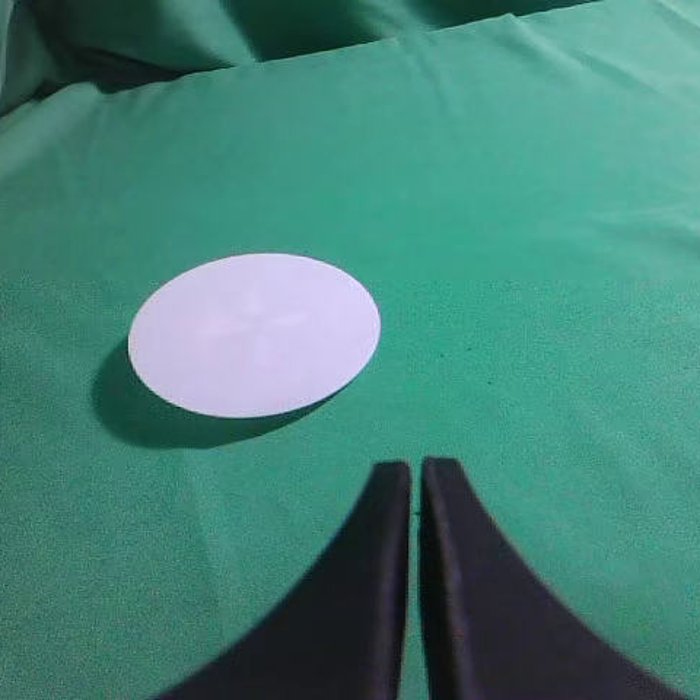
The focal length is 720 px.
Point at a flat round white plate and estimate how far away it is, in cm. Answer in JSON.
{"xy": [255, 333], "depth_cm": 34.8}
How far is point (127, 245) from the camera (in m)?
0.441
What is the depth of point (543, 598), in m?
0.078
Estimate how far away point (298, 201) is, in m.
0.460
